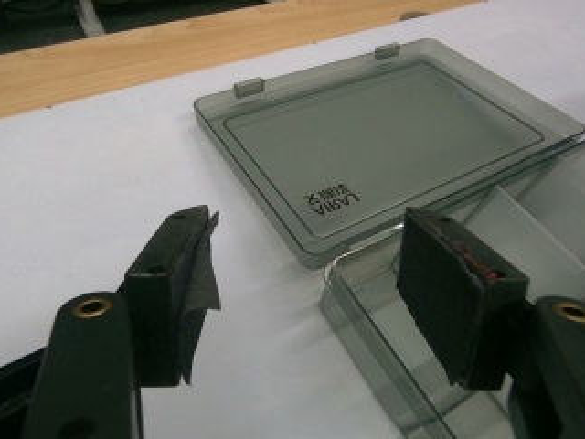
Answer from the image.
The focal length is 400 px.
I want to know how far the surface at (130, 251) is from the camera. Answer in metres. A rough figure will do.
Depth: 0.19 metres.
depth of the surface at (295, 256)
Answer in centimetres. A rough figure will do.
21 centimetres from the camera.
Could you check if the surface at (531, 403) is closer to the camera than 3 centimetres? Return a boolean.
False
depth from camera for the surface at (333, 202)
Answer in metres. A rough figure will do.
It's about 0.21 metres away.
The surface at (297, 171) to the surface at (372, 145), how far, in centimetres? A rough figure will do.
Straight line: 6 centimetres.
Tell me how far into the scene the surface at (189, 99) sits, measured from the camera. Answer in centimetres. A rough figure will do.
I'd estimate 26 centimetres.
